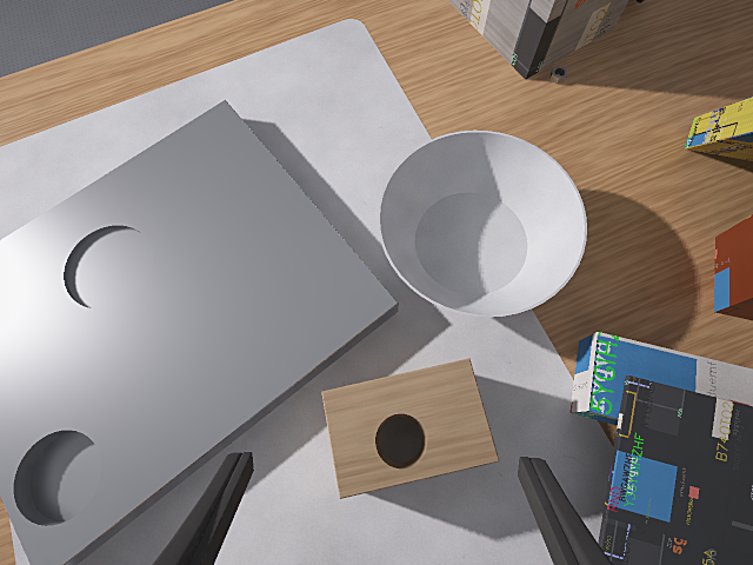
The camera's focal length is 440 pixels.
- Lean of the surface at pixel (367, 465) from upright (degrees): 90
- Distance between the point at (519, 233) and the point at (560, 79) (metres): 0.122
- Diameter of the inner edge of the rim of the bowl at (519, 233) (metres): 0.103
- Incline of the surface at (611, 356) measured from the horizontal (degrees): 0
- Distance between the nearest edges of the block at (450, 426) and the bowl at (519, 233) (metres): 0.020
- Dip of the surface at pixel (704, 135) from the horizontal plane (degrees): 90
